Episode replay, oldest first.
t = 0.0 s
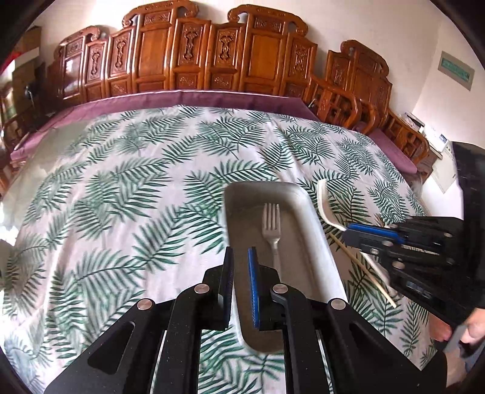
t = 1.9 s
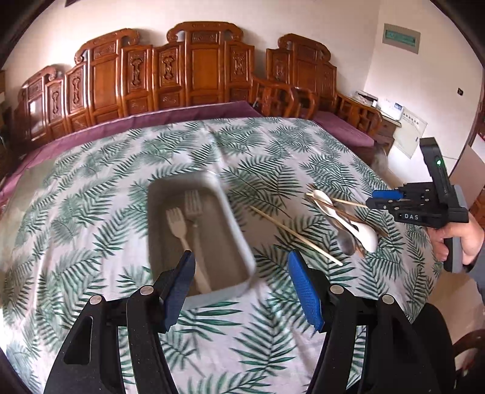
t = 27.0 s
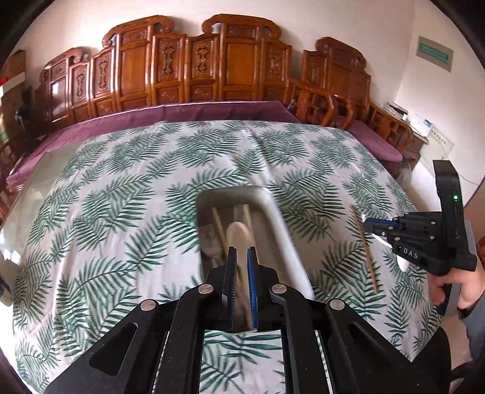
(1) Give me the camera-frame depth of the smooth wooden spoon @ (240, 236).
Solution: approximately 26.9 centimeters
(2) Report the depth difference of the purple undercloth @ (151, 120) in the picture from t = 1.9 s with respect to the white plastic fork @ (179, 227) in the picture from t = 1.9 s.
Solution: approximately 60.3 centimeters
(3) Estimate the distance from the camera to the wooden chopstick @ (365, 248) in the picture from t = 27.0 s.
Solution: approximately 30.2 centimeters
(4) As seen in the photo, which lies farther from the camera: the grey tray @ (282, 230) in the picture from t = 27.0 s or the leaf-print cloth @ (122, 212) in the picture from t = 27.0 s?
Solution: the leaf-print cloth
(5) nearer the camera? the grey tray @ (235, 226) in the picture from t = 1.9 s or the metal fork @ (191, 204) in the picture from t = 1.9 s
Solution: the grey tray
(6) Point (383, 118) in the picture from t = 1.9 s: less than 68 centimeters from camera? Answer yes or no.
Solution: no
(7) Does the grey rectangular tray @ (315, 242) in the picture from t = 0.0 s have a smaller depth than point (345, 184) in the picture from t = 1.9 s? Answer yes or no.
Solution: yes
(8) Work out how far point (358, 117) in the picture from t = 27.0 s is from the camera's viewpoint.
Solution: approximately 126.0 centimeters
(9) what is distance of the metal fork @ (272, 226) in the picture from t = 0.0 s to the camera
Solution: approximately 26.6 centimeters
